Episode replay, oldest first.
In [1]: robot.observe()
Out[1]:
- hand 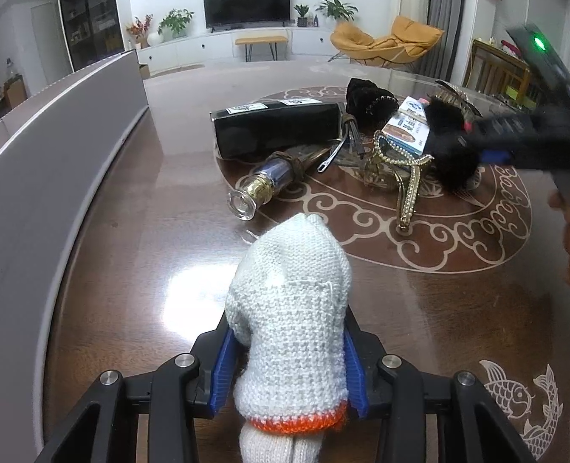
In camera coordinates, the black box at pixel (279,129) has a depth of 19.9 centimeters.
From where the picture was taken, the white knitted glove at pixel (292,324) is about 8.5 centimeters away.
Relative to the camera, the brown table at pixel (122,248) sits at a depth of 16.1 centimeters.
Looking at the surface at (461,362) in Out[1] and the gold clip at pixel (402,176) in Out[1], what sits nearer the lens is the surface at (461,362) in Out[1].
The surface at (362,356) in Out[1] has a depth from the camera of 8.0 centimeters.
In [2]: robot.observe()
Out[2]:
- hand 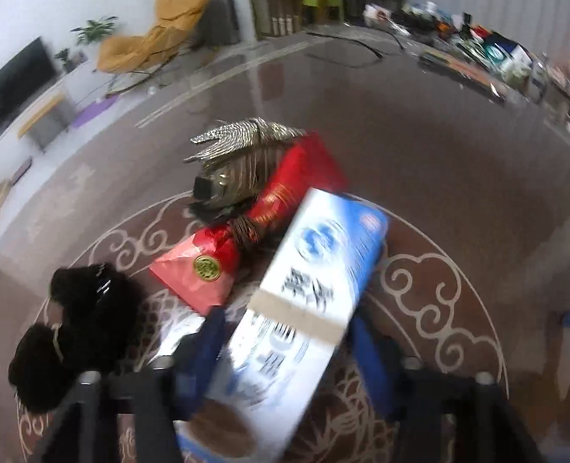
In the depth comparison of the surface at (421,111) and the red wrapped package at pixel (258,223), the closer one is the red wrapped package at pixel (258,223).
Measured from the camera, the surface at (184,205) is 19.1 centimeters away.
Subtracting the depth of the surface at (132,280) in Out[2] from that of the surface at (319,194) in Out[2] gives -2.2 centimeters.
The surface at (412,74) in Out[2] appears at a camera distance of 29.7 centimeters.
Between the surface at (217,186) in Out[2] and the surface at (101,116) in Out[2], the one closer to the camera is the surface at (217,186) in Out[2].
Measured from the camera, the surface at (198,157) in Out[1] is 23.8 centimeters away.
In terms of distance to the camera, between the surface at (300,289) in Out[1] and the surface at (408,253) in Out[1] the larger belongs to the surface at (408,253) in Out[1].
